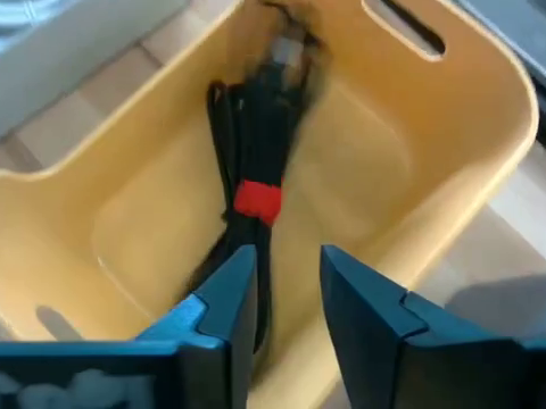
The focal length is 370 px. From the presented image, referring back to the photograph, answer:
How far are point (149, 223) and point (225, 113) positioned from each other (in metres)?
0.07

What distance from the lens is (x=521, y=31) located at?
232mm

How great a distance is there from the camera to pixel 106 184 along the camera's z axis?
19.0cm

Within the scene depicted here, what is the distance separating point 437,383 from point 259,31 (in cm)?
18.7

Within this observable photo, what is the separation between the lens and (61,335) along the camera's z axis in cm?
13.4

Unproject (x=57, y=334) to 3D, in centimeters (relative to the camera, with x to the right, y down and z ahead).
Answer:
(-8.0, 4.8, 13.3)

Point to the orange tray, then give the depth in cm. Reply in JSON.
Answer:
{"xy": [468, 125], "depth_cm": 17.0}

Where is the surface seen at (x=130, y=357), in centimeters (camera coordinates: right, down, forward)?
(-1.3, 1.4, 3.3)

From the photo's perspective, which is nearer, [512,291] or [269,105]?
[512,291]

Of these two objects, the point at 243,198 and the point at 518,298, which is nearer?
the point at 518,298

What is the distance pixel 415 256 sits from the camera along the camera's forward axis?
0.465 feet

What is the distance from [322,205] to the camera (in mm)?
211

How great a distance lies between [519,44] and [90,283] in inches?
11.06

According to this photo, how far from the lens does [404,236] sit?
16.8cm

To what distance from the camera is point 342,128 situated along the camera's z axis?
218mm

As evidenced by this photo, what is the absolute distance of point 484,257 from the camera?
21.4 centimetres
